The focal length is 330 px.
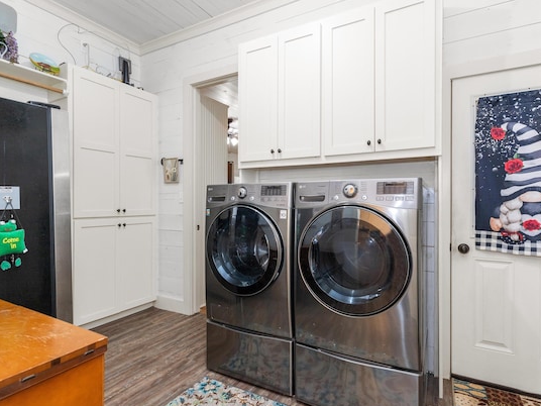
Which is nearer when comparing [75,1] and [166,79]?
[75,1]

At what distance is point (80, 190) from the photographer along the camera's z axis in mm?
2650

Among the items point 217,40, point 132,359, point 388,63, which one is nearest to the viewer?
point 388,63

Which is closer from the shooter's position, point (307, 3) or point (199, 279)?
point (307, 3)

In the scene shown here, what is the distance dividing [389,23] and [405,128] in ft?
2.06

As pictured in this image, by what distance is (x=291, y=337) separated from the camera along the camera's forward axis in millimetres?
1916

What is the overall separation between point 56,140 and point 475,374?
299cm

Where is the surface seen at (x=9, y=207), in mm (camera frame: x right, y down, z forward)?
(-1423, 25, 1728)

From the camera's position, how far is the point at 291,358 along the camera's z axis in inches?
75.5

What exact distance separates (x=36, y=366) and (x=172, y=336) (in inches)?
79.1

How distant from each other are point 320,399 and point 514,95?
2.07 meters

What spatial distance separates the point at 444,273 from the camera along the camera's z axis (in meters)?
2.19

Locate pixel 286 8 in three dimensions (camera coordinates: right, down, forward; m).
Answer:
(0.13, -1.62, 2.72)

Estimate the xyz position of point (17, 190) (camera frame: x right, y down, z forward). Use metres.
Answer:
(-1.41, -0.07, 1.76)

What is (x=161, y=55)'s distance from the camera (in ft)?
11.2

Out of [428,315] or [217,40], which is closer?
[428,315]

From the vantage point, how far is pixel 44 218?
190cm

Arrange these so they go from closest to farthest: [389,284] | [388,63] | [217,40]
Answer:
[389,284]
[388,63]
[217,40]

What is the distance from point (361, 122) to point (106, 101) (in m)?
2.22

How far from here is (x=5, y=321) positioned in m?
1.18

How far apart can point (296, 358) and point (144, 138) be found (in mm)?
2481

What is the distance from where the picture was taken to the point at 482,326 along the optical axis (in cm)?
213

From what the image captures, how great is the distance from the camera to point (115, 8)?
2795 mm
